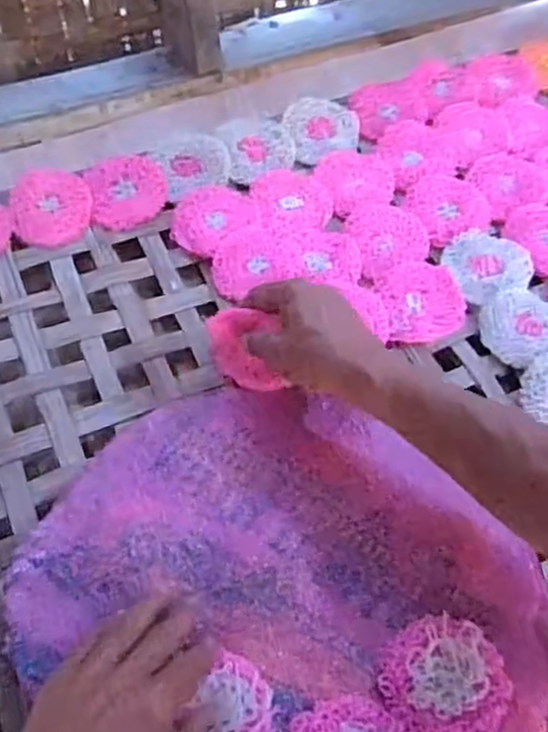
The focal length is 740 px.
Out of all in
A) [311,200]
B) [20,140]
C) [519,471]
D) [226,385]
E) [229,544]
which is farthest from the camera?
[20,140]

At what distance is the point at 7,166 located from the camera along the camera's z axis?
770 mm

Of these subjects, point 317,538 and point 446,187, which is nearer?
point 317,538

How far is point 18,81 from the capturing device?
0.91 m

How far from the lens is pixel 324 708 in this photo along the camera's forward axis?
1.465 ft

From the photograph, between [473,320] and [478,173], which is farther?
[478,173]

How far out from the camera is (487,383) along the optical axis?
0.61 meters

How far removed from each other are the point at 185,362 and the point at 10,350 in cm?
14.0

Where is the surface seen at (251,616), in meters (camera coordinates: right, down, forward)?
(-0.015, 0.164, 0.479)

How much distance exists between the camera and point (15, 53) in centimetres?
91.3

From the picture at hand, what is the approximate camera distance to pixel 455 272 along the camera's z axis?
65.7cm

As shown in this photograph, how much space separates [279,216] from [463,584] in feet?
1.16

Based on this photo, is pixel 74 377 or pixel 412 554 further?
pixel 74 377

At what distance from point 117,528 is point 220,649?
0.356 ft

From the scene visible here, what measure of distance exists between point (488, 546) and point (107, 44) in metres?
0.78

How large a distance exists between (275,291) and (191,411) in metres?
0.11

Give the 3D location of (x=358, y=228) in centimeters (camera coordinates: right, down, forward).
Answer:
(7.6, -12.4, 67.5)

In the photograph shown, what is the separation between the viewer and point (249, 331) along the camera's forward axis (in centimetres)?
56.6

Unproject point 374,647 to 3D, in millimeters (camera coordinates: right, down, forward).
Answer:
(65, 181, 472)

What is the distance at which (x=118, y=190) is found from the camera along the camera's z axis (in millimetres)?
674

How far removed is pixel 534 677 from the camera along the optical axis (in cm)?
46.4

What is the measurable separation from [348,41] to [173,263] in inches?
20.47

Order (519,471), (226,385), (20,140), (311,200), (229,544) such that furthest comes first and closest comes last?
(20,140) → (311,200) → (226,385) → (229,544) → (519,471)
